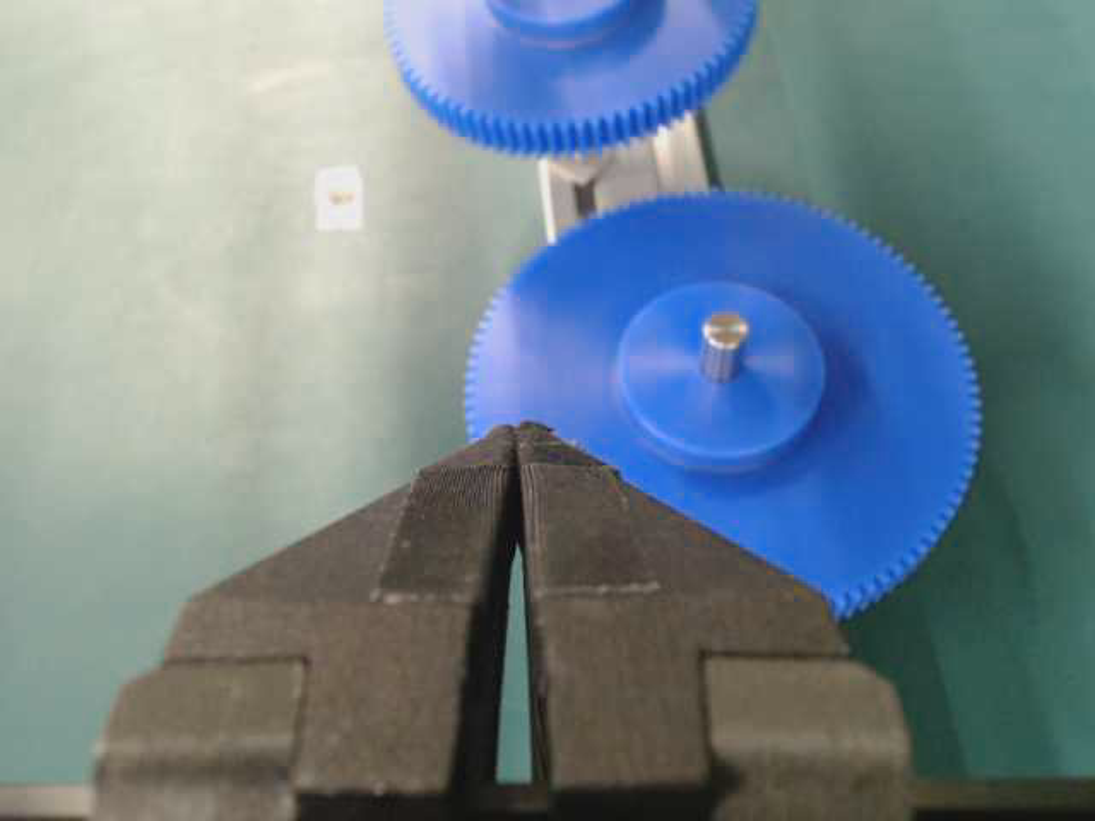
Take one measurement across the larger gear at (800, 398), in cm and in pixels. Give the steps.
True size ≈ 14.7 cm
Opposite edges: (527, 265), (968, 480)
Size in pixels = √((968 − 527)² + (480 − 265)²) = 491 px
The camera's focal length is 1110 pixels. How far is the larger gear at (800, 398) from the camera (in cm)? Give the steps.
Depth = focal length × true size ÷ size in pixels = 1110 × 14.7 ÷ 491 = 33.2 cm
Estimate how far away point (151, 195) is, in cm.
45.4
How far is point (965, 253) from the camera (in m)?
0.41
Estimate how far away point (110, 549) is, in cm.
37.6
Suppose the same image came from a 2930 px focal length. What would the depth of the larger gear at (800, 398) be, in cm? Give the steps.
Depth = focal length × true size ÷ size in pixels = 2930 × 14.7 ÷ 491 = 87.7 cm
